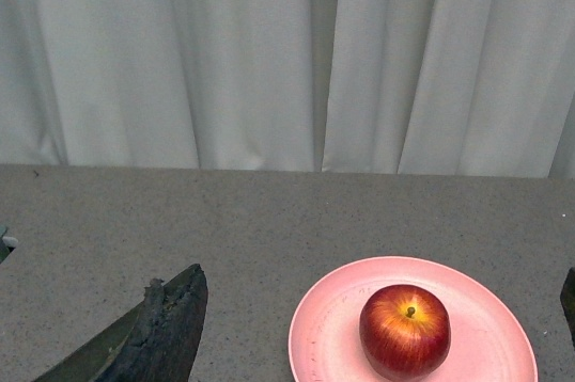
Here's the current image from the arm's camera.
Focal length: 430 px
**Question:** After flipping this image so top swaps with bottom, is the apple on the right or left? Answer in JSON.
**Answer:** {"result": "right"}

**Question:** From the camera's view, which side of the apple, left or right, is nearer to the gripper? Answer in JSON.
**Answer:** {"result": "left"}

